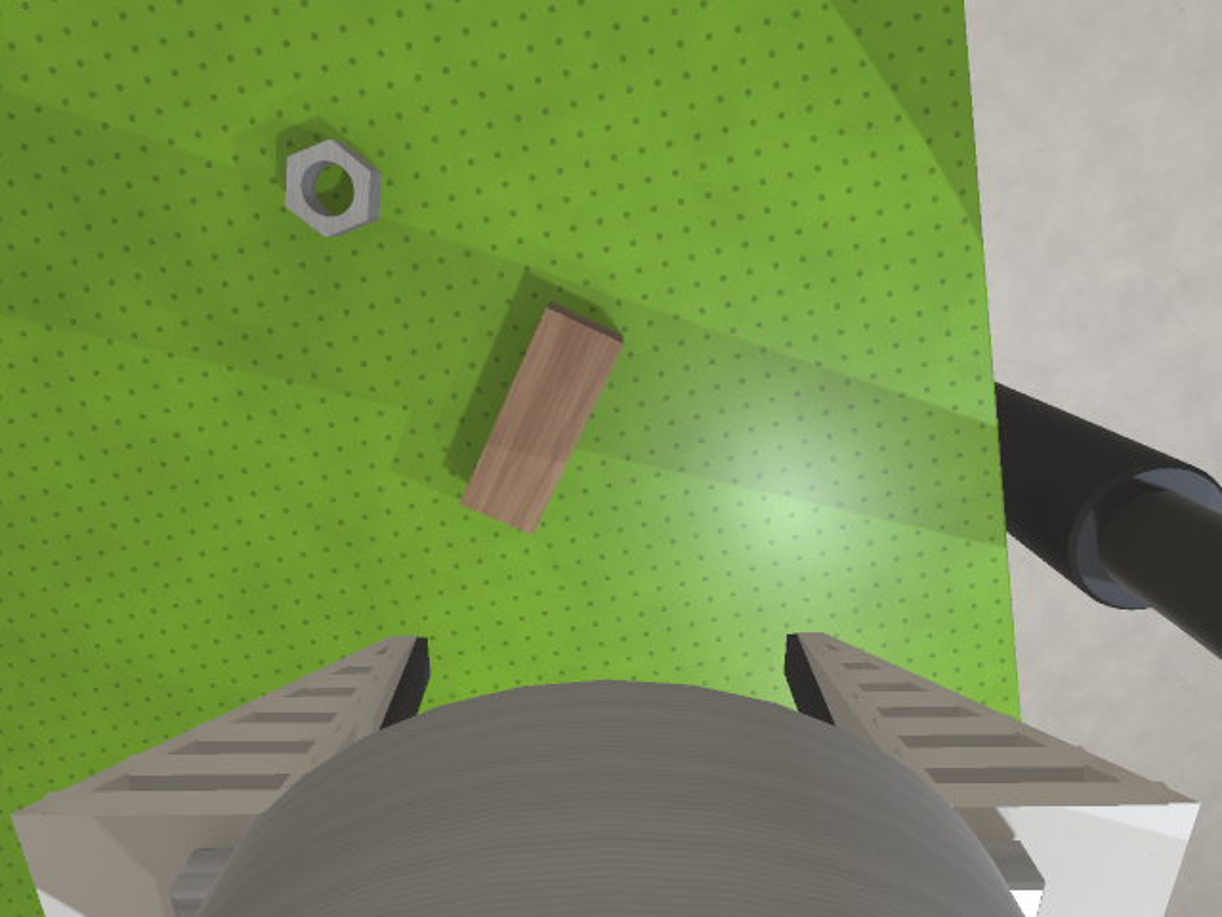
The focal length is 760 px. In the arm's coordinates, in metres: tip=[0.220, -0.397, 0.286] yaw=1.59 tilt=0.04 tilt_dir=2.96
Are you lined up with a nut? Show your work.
Nut: at (308, 197)
Spot straight below the gripper: (601, 366)
Gap right in the image ~ -0.140 m
Gap up in the image ~ 0.080 m
Image right, in the arm's axes = (cos(yaw), sin(yaw)) = (cos(1.59), sin(1.59)) = (-0.019, 1.000)
Image up, in the arm's axes = (-sin(yaw), cos(yaw)) = (-1.000, -0.019)
Move = gap right * image right + gap up * image up = -0.140 * (-0.019, 1.000) + 0.080 * (-1.000, -0.019) = (-0.077, -0.142) m
New position = tip + move = (0.220, -0.397) + (-0.077, -0.142) = (0.143, -0.539) m
Distance to move = sqrt((-0.077)**2 + (-0.142)**2) = 0.162 m
Lined up (within 0.02 m)? 0.162 >= 0.02, so no
